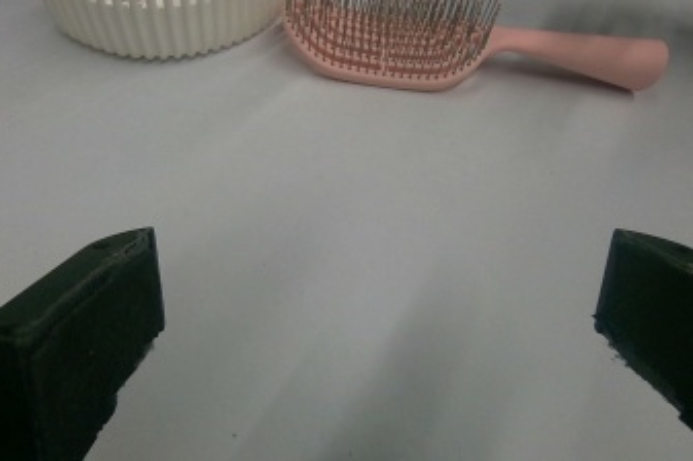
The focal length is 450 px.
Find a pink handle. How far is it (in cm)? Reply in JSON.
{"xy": [622, 60], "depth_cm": 25.6}
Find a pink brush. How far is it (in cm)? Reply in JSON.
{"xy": [391, 38], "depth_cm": 26.5}
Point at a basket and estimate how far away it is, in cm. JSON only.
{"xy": [144, 13], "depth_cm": 21.3}
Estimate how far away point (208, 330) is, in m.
0.152
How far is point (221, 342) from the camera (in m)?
0.150
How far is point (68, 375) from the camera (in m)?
0.061
